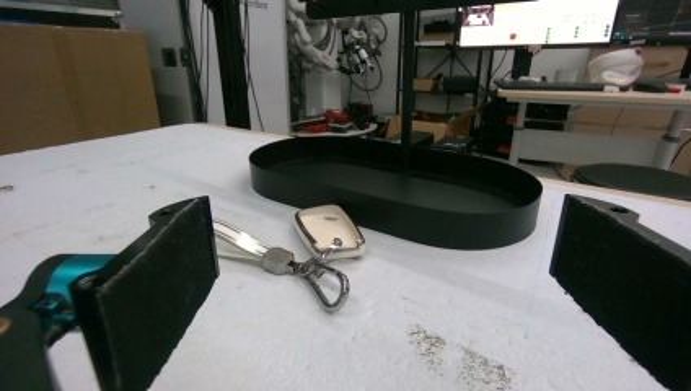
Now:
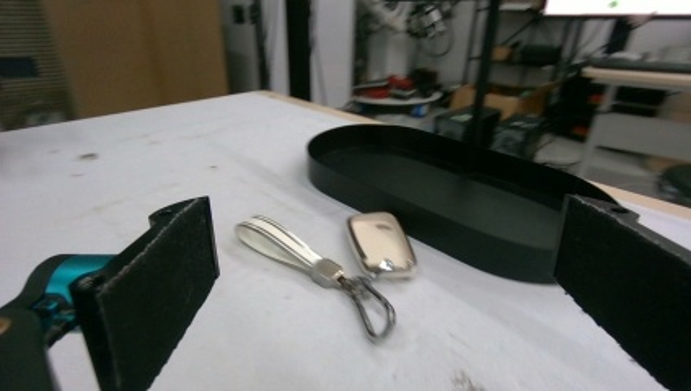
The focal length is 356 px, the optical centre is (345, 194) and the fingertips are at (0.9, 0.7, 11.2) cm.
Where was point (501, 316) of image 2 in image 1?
[447, 278]
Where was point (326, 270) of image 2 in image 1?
[277, 257]
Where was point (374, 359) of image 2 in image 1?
[331, 326]
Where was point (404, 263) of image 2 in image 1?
[354, 243]
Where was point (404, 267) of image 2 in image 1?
[354, 247]
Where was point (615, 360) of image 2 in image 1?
[547, 297]
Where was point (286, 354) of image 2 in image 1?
[242, 334]
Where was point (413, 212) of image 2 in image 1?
[359, 201]
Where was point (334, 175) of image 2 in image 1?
[280, 177]
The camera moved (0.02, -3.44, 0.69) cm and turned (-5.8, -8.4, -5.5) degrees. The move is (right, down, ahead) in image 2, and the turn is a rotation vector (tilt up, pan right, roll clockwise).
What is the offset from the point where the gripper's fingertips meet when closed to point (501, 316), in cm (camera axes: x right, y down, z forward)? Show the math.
Same point in image 1: (447, 278)
Lens distortion: small
Corrected for the turn = (447, 278) rotated by (5.8, 8.4, 5.5) degrees = (496, 256)
Disparity in y = 256 - 316 = -60 px
Pixels from centre = 256 - 194 = 62 px
Depth = (focal length × move down - pixels from centre × move ahead) / disparity = (356 × (-3.44) - 62 × 0.69) / (-60) = (-1224.64 - 42.78) / (-60) = -1267.42 / (-60) = 21.1 cm
Right of the camera = (x - centre x) × depth / focal length = (501 - 345) × 21.1 / 356 = 9.2 cm
Down from the camera = (y - centre y) × depth / focal length = (316 - 194) × 21.1 / 356 = 7.2 cm
From the fingertips = (right, down, depth) - fingertips = (9.2, 7.2, 21.1) - (0.9, 0.7, 11.2) = (8.3, 6.5, 9.9) cm
Would the fingertips close on that exact spot? no
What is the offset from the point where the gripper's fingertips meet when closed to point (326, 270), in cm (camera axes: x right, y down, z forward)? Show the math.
Same point in image 1: (277, 257)
Lens distortion: small
Corrected for the turn = (277, 257) rotated by (5.8, 8.4, 5.5) degrees = (327, 215)
Disparity in y = 215 - 270 = -55 px
Pixels from centre = 215 - 194 = 21 px
Depth = (focal length × move down - pixels from centre × move ahead) / disparity = (356 × (-3.44) - 21 × 0.69) / (-55) = (-1224.64 - 14.49) / (-55) = -1239.13 / (-55) = 22.5 cm
Right of the camera = (x - centre x) × depth / focal length = (326 - 345) × 22.5 / 356 = -1.2 cm
Down from the camera = (y - centre y) × depth / focal length = (270 - 194) × 22.5 / 356 = 4.8 cm
From the fingertips = (right, down, depth) - fingertips = (-1.2, 4.8, 22.5) - (0.9, 0.7, 11.2) = (-2.1, 4.1, 11.3) cm
Would the fingertips close on that exact spot? no
